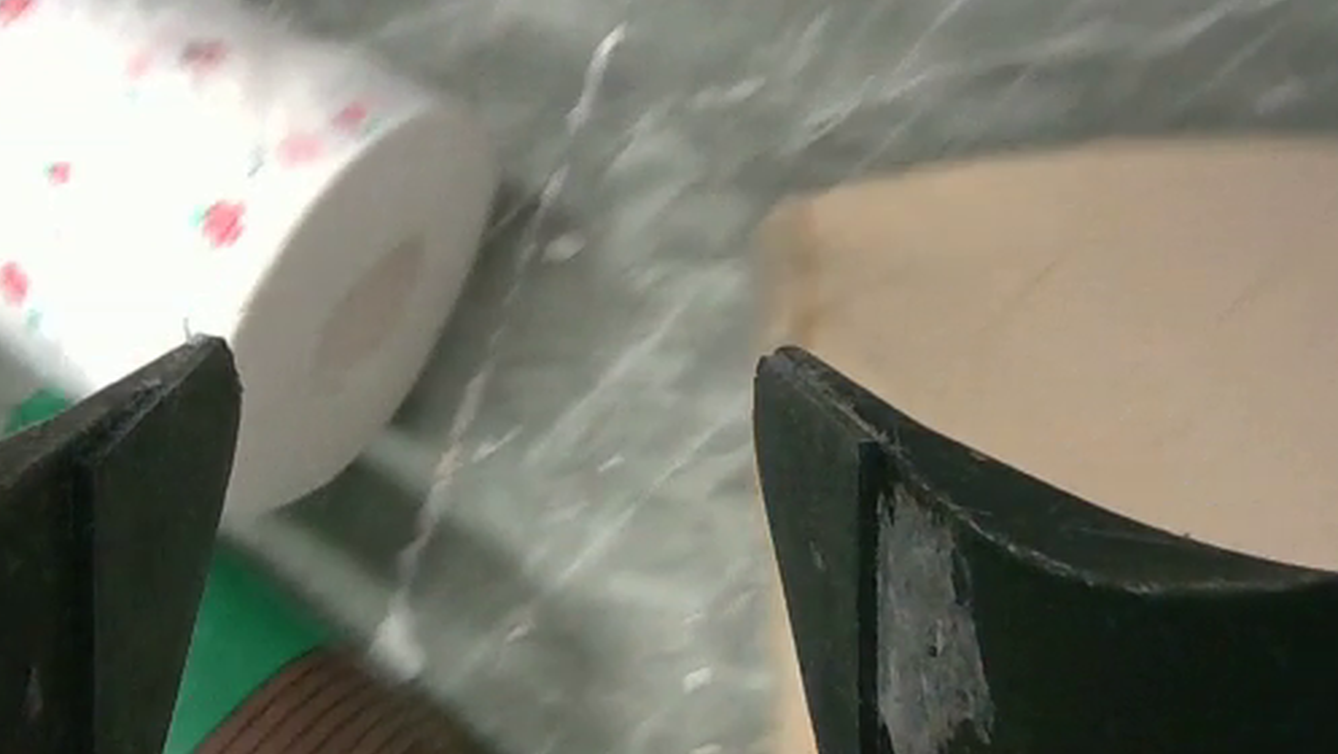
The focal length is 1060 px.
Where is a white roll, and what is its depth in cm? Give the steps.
Pixel: (106, 165)
Opposite edges: (41, 375), (287, 32)
Span in pixels = √((287 − 41)² + (375 − 32)²) = 422 px
Real span ≈ 9.7 cm
Distance from the camera = focal length × real span / span in pixels = 1060 × 9.7 / 422 = 24.4 cm
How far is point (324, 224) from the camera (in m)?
0.22
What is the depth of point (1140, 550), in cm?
7.6
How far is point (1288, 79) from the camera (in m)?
0.25
